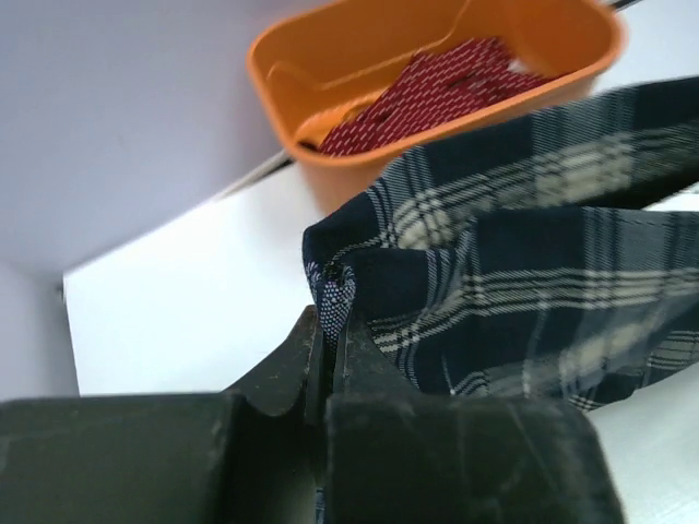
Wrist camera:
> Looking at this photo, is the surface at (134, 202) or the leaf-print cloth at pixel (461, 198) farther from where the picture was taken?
No leaf-print cloth in view.
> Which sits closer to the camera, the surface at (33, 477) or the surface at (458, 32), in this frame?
The surface at (33, 477).
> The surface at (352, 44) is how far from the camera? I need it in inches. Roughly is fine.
About 23 inches.
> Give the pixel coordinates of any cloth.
(513, 262)
